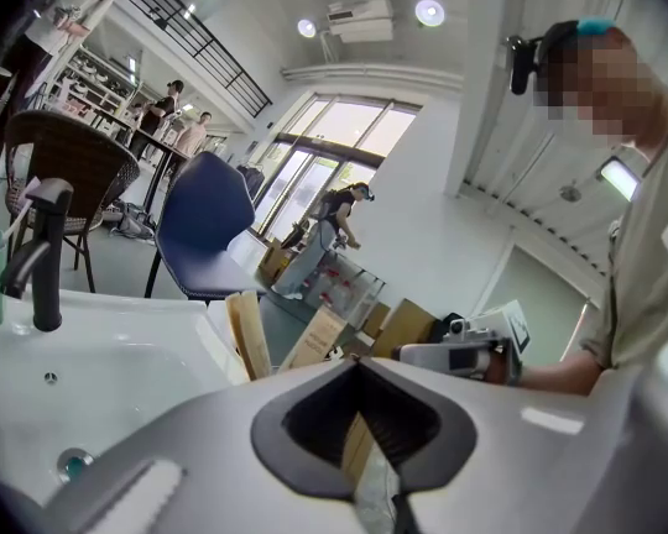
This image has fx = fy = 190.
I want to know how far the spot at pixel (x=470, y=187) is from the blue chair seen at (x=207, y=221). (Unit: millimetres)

3111 mm

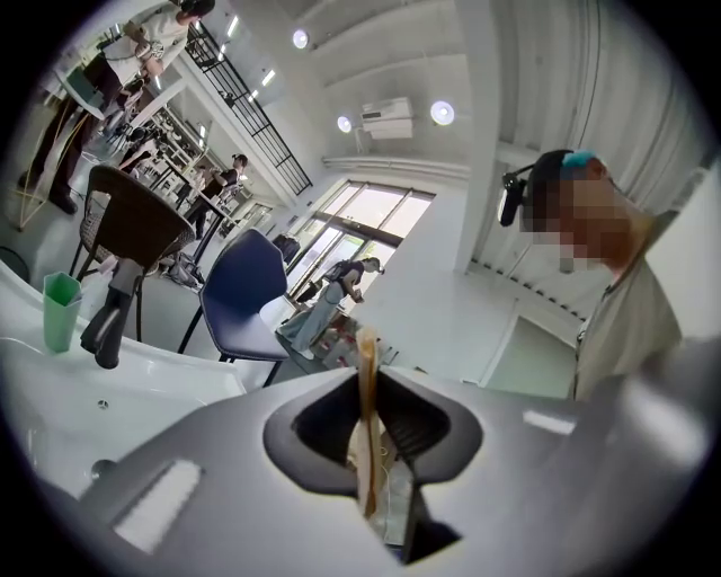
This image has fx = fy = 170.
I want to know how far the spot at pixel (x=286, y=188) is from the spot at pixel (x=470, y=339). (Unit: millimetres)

6576 mm

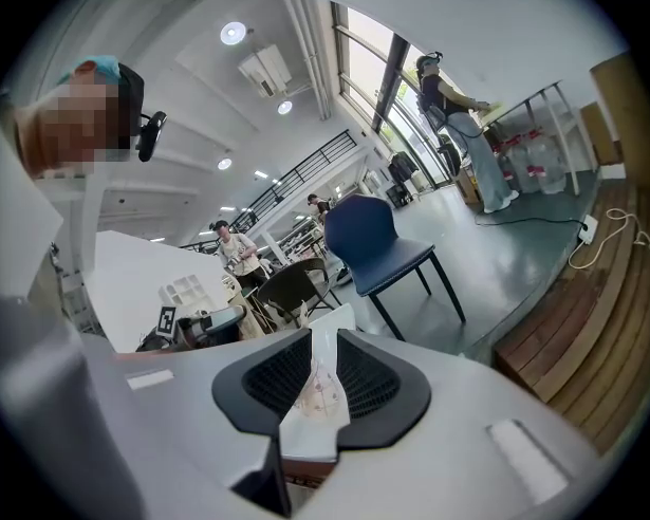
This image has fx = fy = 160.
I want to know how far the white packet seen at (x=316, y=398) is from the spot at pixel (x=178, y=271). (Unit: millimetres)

4761 mm

